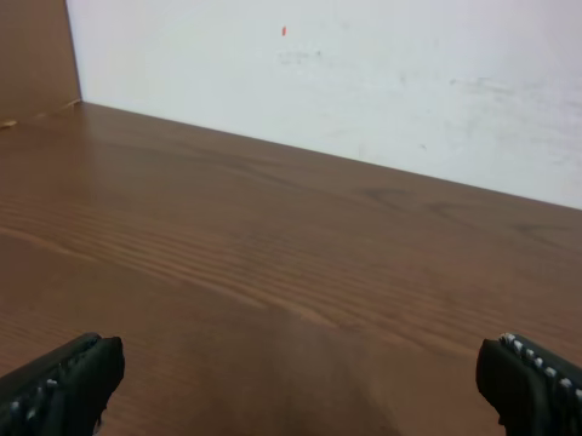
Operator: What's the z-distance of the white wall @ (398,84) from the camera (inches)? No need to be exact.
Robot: 22 in
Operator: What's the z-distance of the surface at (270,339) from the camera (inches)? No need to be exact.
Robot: 12 in
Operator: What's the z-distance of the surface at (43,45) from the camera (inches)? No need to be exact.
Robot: 24 in
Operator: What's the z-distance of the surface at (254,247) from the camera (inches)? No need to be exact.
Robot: 16 in
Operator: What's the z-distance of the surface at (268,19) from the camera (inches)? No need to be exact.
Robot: 22 in
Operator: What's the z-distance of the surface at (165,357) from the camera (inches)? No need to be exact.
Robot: 11 in
